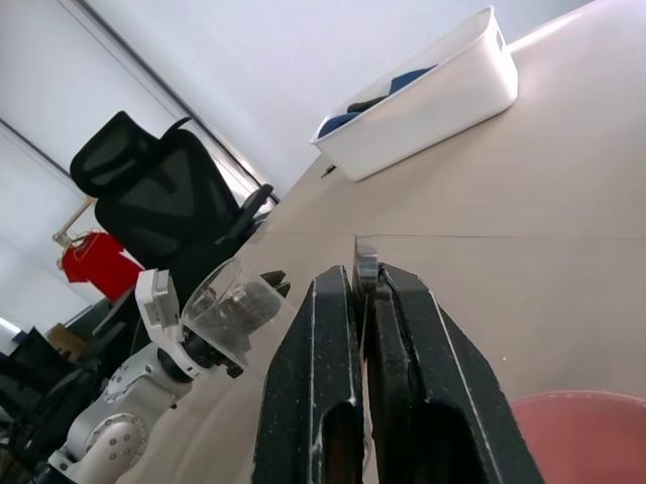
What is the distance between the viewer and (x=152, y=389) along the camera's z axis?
1.113 ft

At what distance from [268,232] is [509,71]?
16.88 inches

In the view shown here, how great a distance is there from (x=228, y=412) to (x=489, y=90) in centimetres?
41.6

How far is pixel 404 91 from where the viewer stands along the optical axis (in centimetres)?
45.4

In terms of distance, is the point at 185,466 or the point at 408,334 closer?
the point at 408,334

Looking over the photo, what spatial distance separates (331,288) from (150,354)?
0.320 m

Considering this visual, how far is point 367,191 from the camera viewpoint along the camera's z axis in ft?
1.709

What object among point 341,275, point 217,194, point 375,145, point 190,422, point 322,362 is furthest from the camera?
point 217,194

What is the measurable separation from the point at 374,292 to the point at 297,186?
27.61 inches

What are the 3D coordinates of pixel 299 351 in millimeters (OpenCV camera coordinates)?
(-3, 18, 66)

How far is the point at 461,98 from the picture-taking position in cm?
43.7

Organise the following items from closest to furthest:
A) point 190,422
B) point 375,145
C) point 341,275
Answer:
point 341,275 < point 190,422 < point 375,145

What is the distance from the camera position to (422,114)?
18.32 inches

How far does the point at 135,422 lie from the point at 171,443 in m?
0.074

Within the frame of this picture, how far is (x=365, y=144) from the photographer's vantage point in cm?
52.2

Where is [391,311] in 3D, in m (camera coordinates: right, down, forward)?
(0.013, 0.012, 0.072)

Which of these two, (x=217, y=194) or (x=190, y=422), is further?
(x=217, y=194)

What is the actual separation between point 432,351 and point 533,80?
466mm

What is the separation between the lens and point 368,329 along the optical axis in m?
0.075

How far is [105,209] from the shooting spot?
119.3 cm

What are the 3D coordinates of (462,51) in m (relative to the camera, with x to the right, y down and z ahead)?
(0.147, -0.194, 0.402)

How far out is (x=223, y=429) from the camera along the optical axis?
33.9 centimetres

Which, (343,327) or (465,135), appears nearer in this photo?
(343,327)
